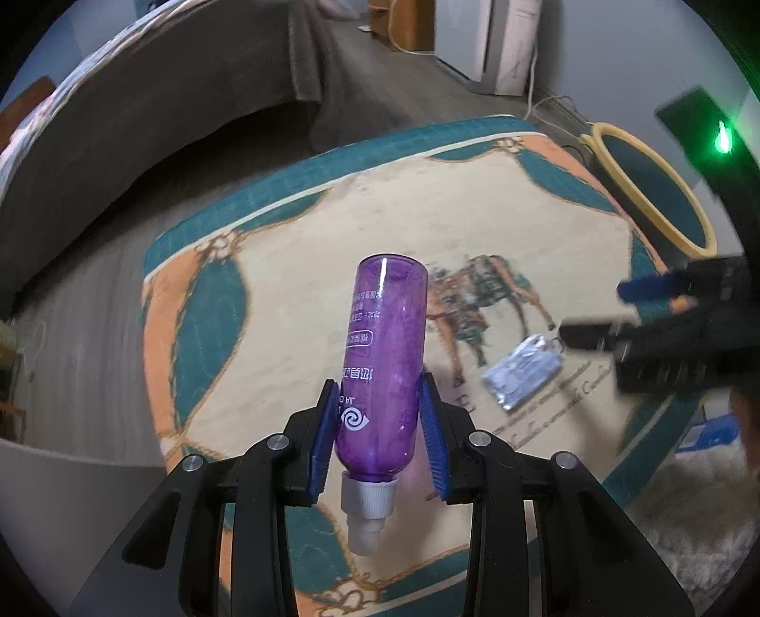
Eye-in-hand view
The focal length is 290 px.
The purple plastic bottle is roughly 0.029m across.
Depth comparison of the purple plastic bottle and the crumpled silver-white wrapper: the farther is the crumpled silver-white wrapper.
